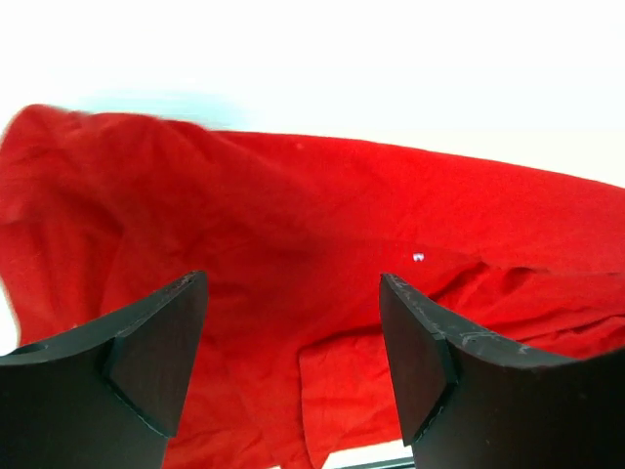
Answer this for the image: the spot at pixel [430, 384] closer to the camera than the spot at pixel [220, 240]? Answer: yes
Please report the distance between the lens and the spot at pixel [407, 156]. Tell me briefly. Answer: Estimated at 19.6 centimetres.
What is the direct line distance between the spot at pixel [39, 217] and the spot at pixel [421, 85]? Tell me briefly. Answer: 19.1 centimetres or so.
